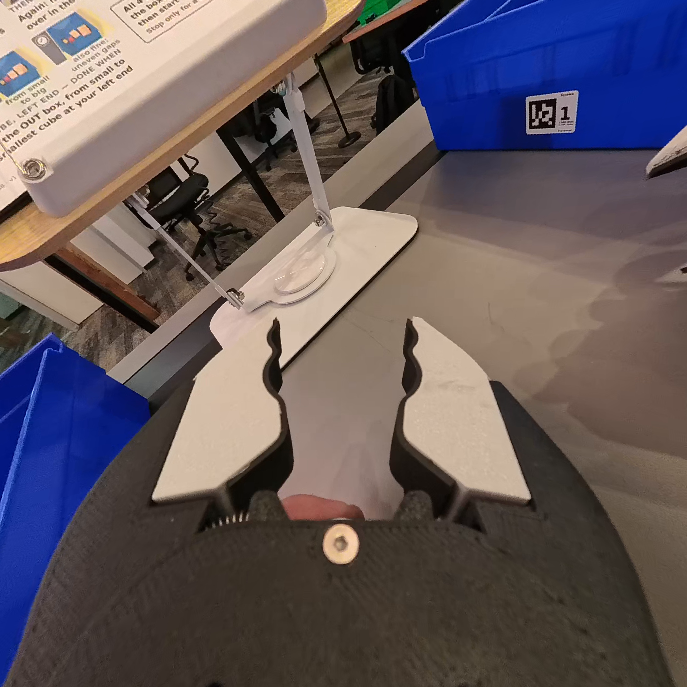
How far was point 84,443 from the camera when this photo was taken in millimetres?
183

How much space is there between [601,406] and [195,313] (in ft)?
1.365

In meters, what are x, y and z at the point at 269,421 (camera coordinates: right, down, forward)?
(-0.019, 0.021, 0.076)

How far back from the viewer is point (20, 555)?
0.363 feet

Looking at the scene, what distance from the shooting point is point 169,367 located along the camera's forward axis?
33.6 centimetres

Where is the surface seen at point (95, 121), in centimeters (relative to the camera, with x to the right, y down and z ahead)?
(-12.8, -11.5, 14.9)

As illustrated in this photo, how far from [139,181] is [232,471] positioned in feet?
0.639

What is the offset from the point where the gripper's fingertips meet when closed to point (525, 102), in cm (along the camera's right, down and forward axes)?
(15.4, -19.4, 10.1)

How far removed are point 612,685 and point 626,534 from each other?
4.25 inches

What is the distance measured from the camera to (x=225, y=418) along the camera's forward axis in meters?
0.076

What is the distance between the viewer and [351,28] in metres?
2.060

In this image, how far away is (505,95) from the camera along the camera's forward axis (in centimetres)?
25.0

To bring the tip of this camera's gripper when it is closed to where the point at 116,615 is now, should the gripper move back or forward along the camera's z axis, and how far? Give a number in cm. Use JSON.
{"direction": "back", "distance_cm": 10.1}

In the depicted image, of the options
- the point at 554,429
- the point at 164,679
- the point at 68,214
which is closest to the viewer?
the point at 164,679

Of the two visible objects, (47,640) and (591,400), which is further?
(591,400)

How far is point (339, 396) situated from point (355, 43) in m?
3.193

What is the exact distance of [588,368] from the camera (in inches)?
5.79

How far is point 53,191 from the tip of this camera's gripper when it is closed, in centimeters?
16.7

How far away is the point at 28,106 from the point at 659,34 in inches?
14.29

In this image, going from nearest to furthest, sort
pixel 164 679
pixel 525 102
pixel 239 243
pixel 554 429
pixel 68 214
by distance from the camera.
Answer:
pixel 164 679
pixel 554 429
pixel 68 214
pixel 525 102
pixel 239 243

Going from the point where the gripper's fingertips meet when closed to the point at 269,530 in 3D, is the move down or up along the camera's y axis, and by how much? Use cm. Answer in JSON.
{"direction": "down", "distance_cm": 4.3}

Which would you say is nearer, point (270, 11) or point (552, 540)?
point (552, 540)

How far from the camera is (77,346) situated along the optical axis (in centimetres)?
282.0

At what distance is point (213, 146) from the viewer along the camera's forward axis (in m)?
3.618

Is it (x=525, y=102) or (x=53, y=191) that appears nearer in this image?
(x=53, y=191)

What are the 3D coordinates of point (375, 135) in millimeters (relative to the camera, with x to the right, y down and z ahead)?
(295, -1938, 2684)
